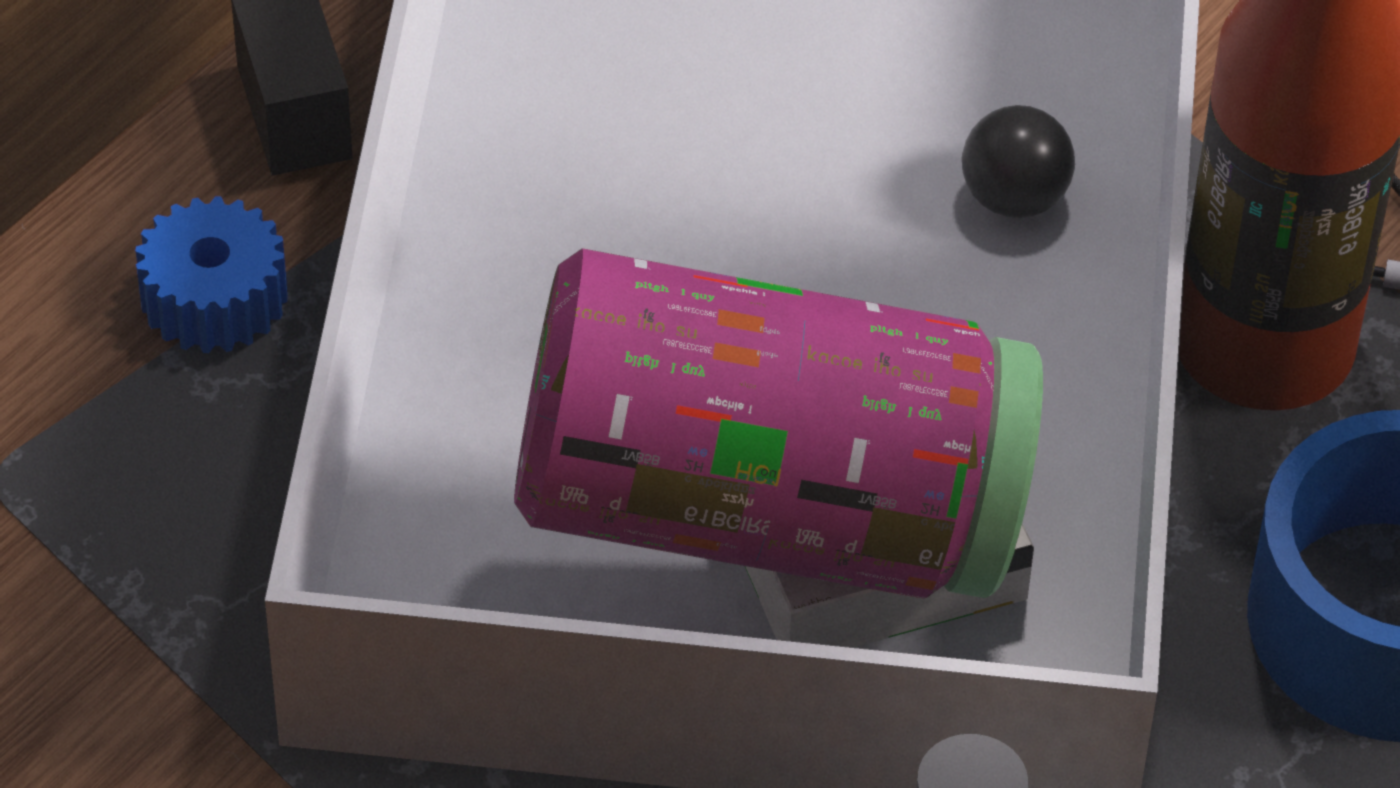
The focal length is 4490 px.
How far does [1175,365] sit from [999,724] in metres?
0.13

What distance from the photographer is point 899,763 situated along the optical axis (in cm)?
133.6

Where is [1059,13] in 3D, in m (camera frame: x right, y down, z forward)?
(0.125, -0.132, 1.559)

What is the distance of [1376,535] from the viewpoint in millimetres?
1424

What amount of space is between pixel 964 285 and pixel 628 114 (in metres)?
0.13

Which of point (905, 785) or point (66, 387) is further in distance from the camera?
point (66, 387)

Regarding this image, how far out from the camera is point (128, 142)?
152.0cm

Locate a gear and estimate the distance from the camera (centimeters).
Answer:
(211, 274), 145.3 centimeters

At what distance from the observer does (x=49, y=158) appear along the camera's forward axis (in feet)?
6.29

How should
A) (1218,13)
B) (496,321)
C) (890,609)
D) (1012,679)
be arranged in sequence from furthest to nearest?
(1218,13), (496,321), (890,609), (1012,679)

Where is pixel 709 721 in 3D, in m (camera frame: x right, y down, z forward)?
(0.003, 0.097, 1.330)

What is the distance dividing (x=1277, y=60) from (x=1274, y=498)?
0.14 meters

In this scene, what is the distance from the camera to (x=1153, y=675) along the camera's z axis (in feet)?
4.25

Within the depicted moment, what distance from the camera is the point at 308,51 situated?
1.50 meters

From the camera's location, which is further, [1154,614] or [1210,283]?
[1210,283]

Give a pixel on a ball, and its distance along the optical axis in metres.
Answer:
[1018,161], 1.473 metres

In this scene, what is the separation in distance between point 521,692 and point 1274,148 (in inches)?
11.05

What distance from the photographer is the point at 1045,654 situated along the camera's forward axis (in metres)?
1.39

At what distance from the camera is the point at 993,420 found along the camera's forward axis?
4.305ft
